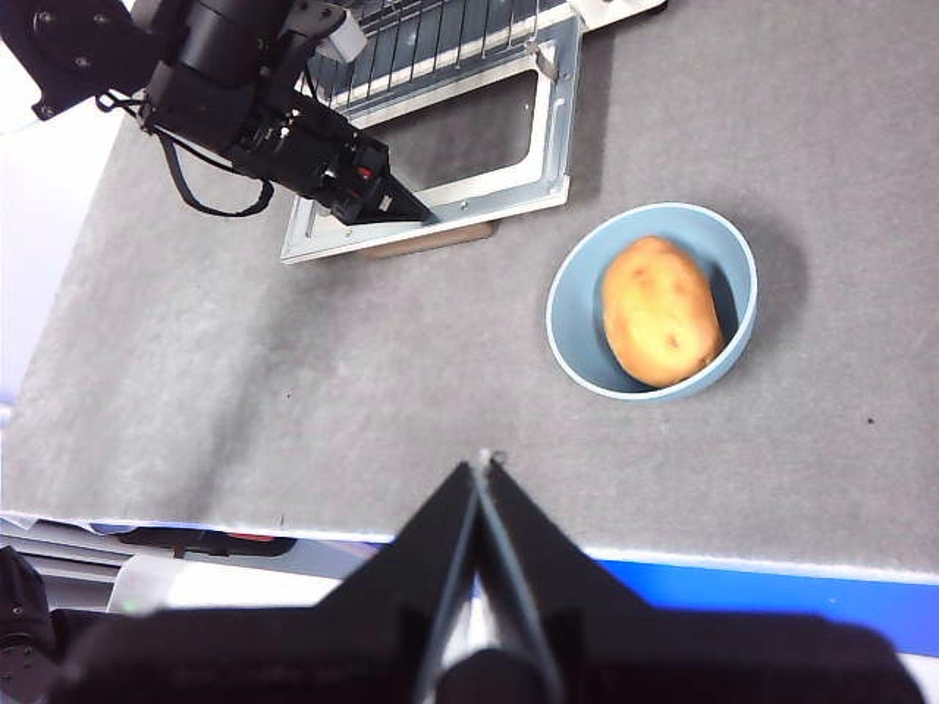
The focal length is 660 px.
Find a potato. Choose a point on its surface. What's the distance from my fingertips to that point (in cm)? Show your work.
Where the fingertips would meet: at (480, 477), depth: about 13.4 cm
Potato: at (660, 316), depth: about 36.2 cm
Forward = object depth - fingertip depth = 36.2 - 13.4 = 22.8 cm
Right of the fingertips: about 9.8 cm
Down from the fingertips: about -4.4 cm
Distance = sqrt(forward^2 + right^2 + down^2) = sqrt(22.8^2 + 9.8^2 + (-4.4)^2) = 25.2 cm
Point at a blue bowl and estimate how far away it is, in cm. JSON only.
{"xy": [706, 235], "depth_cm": 38.7}
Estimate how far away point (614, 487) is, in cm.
40.4
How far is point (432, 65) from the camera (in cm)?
57.4
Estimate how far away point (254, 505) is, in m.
0.565
